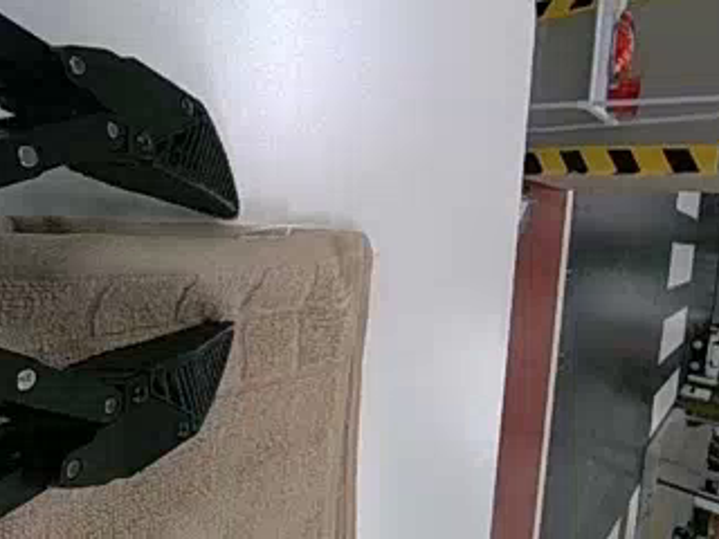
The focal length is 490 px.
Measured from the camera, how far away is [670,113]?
1570 mm

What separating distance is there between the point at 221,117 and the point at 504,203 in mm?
249

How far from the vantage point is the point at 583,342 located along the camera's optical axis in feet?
10.747

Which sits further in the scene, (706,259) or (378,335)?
(706,259)

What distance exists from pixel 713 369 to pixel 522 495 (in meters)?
6.962

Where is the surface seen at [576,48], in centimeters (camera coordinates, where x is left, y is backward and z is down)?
(-84.8, -182.2, -86.8)

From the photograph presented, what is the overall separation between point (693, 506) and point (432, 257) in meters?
13.071

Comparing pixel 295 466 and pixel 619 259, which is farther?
pixel 619 259

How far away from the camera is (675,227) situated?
5.572m

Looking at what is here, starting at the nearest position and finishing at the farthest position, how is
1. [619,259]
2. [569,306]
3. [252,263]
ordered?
[252,263] → [569,306] → [619,259]

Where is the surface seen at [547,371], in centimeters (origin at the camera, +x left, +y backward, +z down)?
(-113.6, -285.5, 62.0)

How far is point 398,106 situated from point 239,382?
173mm

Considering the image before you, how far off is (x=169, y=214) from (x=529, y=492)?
3.202m

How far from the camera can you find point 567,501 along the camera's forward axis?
337.5 cm

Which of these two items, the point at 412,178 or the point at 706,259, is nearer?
the point at 412,178

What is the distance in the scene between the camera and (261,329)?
23.1 cm

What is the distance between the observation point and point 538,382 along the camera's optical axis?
2782mm

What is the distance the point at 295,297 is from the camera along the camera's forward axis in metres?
0.239

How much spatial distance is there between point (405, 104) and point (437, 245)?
3.71 inches

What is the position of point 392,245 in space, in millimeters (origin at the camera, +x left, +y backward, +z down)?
(-20, -290, -14)

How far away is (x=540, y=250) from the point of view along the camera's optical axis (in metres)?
2.590

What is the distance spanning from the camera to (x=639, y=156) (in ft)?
5.552

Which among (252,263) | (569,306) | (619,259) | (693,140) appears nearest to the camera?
(252,263)
